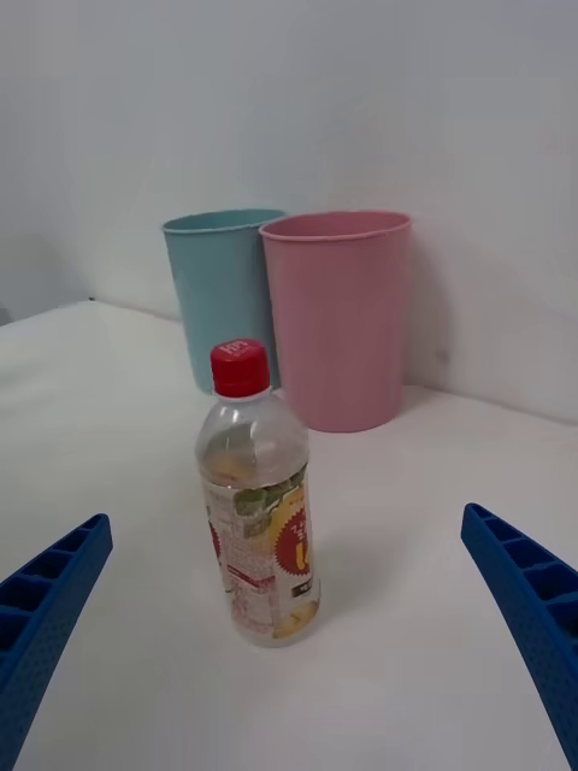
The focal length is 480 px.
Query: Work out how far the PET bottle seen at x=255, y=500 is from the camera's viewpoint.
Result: 10.4 inches
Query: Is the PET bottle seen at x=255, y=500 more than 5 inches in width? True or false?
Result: False
